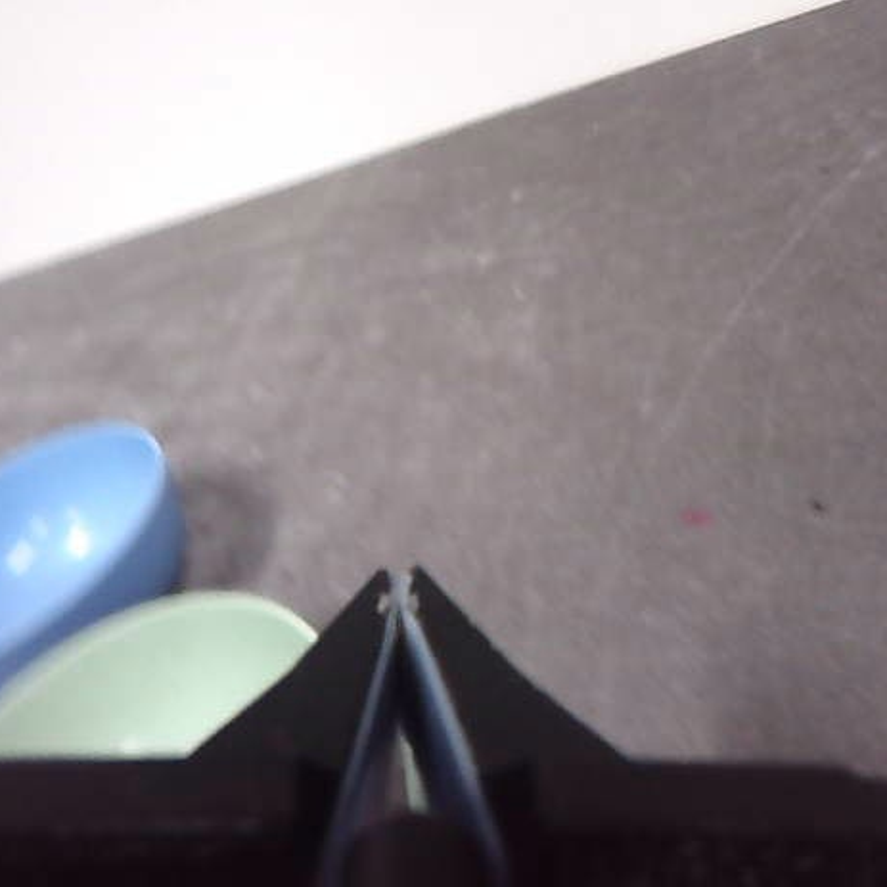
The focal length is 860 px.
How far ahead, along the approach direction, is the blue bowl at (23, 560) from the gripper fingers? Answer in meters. 0.236 m
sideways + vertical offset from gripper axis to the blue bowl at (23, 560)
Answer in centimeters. 17.3 cm left and 13.1 cm down
